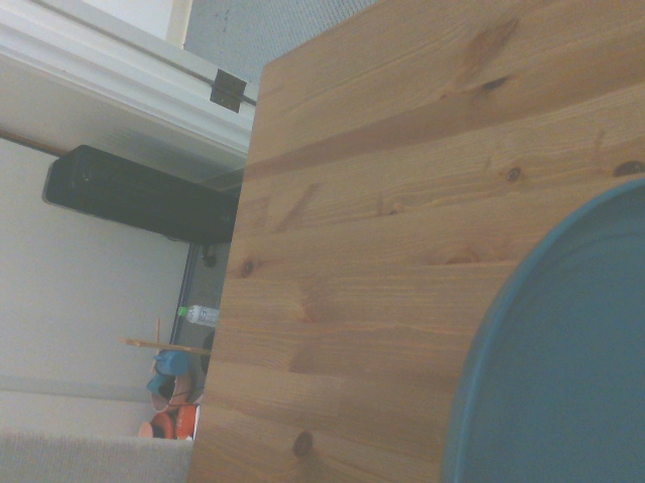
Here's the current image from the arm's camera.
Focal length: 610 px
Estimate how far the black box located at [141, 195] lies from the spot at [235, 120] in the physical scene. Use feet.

around 1.3 ft

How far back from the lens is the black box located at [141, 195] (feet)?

around 6.6 ft

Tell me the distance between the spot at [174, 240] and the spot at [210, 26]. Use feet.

around 4.0 ft

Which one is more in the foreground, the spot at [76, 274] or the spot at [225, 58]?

the spot at [76, 274]

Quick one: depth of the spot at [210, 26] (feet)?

around 9.9 ft

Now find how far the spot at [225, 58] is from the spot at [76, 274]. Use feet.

around 4.0 ft

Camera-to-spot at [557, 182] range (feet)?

around 1.3 ft

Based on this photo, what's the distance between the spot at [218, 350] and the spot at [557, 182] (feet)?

around 1.4 ft

